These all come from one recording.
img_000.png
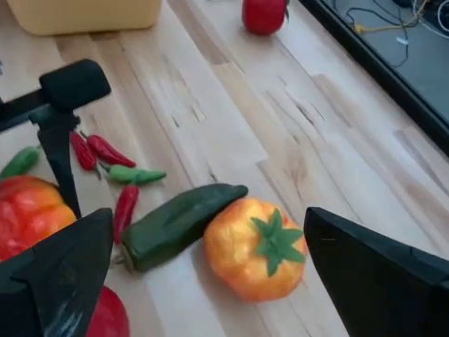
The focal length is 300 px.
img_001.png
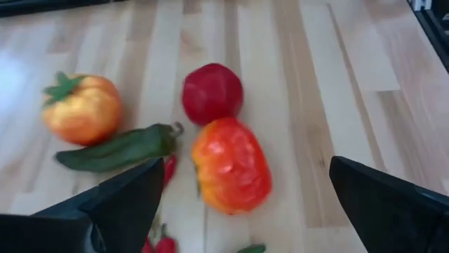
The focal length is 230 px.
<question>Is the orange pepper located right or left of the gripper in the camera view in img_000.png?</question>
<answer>Left.</answer>
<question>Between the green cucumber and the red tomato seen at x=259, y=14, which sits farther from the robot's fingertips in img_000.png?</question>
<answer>The red tomato.</answer>
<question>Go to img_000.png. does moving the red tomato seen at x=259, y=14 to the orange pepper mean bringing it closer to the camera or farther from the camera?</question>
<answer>Closer.</answer>
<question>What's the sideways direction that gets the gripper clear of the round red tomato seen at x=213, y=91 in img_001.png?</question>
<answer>Right.</answer>
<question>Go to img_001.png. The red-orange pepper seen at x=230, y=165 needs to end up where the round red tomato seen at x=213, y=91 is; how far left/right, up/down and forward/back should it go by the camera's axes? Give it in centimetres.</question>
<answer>1.6 cm left, 6.2 cm up, 5.2 cm forward.</answer>
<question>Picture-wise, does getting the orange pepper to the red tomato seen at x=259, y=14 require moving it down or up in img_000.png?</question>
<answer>Up.</answer>
